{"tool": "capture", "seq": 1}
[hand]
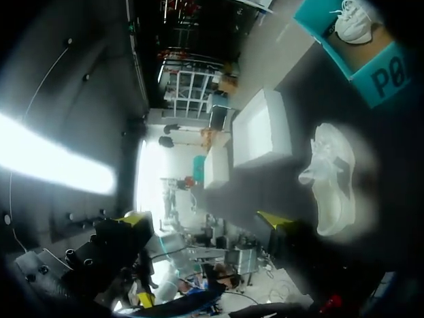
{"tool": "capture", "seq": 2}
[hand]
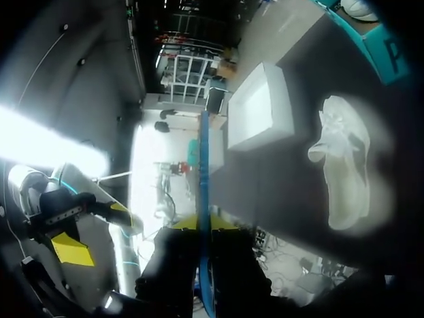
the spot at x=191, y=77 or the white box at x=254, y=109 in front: white box at x=254, y=109
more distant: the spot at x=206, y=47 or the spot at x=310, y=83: spot at x=206, y=47
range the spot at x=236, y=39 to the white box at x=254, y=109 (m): 3.42
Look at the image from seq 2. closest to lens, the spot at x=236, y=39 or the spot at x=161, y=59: spot at x=236, y=39
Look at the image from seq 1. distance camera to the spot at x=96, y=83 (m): 1.98
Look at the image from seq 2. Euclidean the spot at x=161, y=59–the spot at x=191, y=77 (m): 1.46
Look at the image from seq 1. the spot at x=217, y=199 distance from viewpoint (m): 1.44
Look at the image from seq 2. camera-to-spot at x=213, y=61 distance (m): 2.73
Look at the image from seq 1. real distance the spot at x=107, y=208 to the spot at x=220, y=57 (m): 5.04
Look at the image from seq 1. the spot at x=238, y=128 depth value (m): 0.81
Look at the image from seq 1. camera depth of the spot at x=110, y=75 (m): 2.34
